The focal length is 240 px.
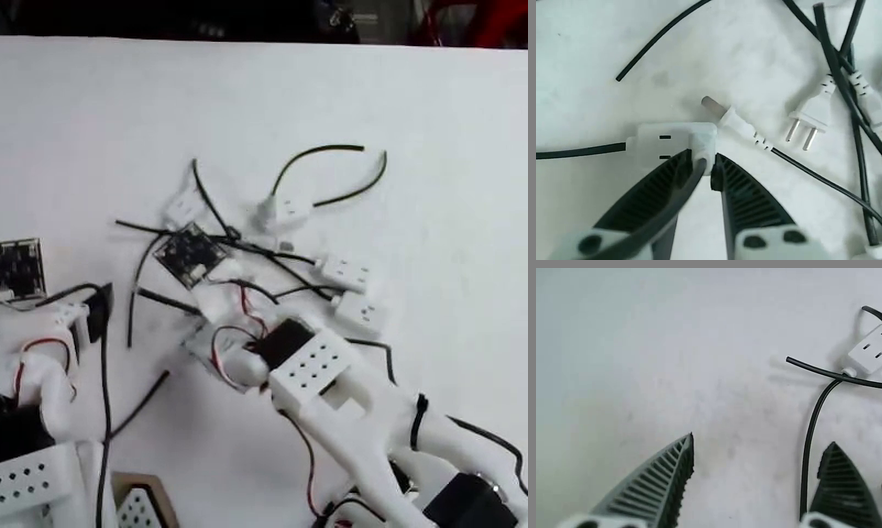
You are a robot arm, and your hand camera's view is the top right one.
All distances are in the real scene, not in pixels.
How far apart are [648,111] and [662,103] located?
0.035ft

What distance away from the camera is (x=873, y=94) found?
14.9 centimetres

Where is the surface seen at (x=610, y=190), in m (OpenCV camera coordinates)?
(-0.062, 0.041, 0.162)

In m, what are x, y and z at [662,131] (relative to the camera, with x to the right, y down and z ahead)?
(-0.027, 0.003, 0.152)

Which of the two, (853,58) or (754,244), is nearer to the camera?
(754,244)

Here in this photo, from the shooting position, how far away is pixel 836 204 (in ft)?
0.534

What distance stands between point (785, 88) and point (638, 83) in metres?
0.099

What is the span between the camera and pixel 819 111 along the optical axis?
155 millimetres

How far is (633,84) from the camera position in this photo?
165 mm

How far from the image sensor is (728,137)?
16.4cm

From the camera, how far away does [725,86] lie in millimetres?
166

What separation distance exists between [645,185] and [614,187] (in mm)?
72

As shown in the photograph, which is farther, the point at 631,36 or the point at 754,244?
the point at 631,36

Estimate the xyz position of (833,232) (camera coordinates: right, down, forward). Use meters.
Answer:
(0.084, 0.069, 0.162)

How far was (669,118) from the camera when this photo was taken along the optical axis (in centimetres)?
16.4

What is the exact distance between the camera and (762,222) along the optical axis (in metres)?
0.084

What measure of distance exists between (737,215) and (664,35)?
0.421 ft

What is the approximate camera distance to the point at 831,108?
0.165m

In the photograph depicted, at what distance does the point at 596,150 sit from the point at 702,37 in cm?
10.2

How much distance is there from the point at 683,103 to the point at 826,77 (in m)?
0.094

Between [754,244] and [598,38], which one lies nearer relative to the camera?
[754,244]
